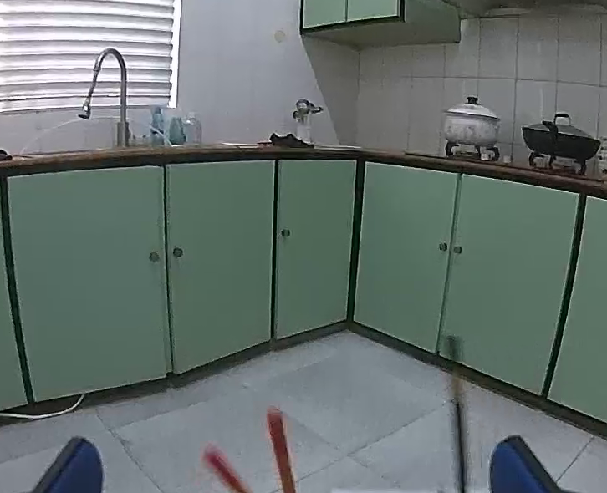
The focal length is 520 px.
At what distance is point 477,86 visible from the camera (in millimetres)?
2243

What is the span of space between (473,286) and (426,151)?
0.973 metres

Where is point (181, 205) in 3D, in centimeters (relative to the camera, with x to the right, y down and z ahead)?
(-38.1, -13.5, 158.4)

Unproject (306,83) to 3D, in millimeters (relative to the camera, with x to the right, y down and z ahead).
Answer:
(16, -841, 2560)

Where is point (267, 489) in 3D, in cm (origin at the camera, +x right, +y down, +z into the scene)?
(-9.1, 60.2, 117.7)

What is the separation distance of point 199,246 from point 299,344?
688 millimetres

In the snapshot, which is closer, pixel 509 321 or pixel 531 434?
pixel 531 434

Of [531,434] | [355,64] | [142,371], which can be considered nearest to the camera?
[531,434]

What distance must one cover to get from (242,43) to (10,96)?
1.078 meters

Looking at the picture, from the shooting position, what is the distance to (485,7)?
203.9 centimetres

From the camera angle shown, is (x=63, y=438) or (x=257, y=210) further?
(x=257, y=210)

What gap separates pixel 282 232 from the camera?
192.2cm

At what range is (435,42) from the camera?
2.374 meters

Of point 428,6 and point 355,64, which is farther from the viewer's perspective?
point 355,64

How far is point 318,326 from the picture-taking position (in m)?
2.148

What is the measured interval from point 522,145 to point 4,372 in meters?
2.172

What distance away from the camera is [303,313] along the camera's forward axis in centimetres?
207.3

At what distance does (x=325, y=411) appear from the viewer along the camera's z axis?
62.30 inches

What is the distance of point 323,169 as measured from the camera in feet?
6.560

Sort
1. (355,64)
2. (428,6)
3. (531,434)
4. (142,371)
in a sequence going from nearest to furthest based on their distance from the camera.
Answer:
(531,434) < (142,371) < (428,6) < (355,64)

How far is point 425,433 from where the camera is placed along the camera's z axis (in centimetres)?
146.3

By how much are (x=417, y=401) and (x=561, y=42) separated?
5.278 feet

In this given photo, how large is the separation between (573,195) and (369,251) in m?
0.920
